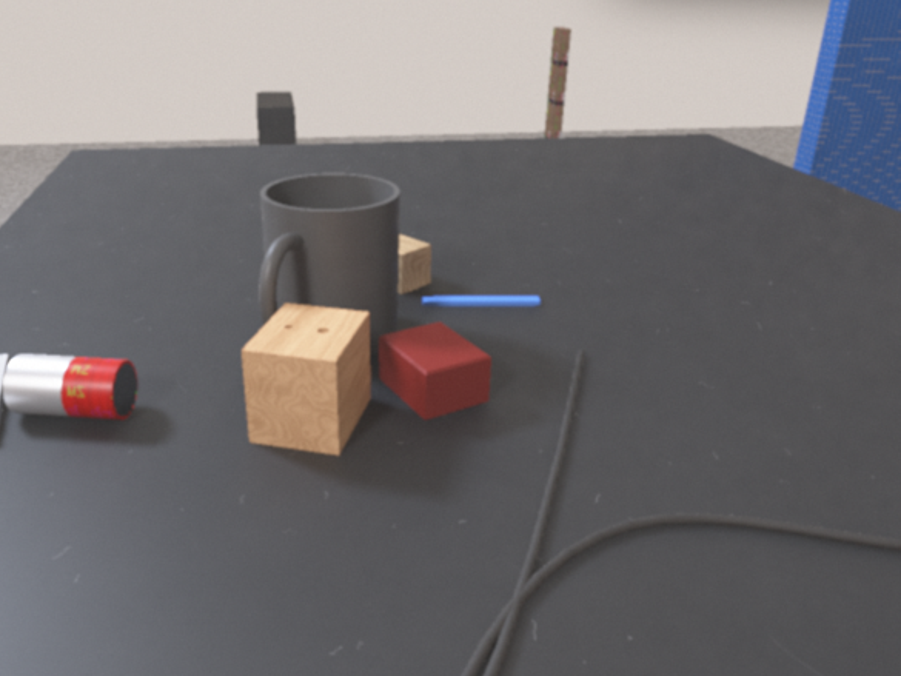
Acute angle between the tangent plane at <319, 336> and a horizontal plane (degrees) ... 2°
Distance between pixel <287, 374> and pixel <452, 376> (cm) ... 9.4 centimetres
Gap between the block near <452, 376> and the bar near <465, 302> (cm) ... 9.2 centimetres
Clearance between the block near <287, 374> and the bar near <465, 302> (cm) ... 13.9 centimetres
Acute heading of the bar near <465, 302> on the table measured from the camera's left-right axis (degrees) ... 5°
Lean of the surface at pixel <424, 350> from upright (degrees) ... 90°
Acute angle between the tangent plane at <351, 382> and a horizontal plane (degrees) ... 90°
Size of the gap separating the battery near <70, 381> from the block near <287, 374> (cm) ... 7.4 centimetres
